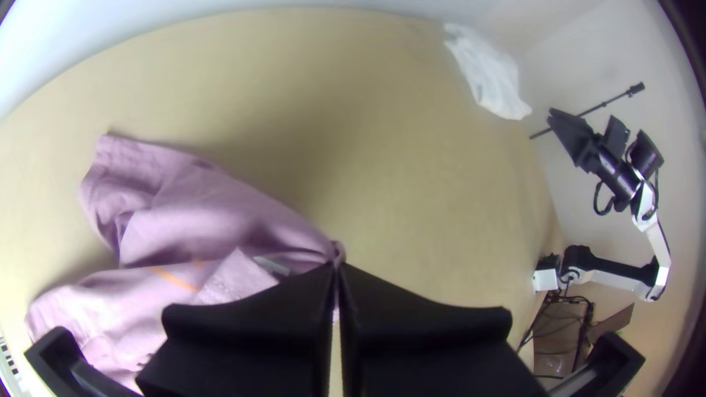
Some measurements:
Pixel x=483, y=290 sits 34.3 cm from the camera.
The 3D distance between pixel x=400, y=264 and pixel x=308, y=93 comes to 23.6 cm.
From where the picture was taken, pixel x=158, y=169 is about 19.1 cm away.
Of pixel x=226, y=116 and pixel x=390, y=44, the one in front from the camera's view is pixel x=226, y=116.
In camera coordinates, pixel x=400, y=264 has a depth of 28.8 cm.
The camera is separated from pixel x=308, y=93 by 29.3 cm.
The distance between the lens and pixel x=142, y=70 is 21.1 cm.
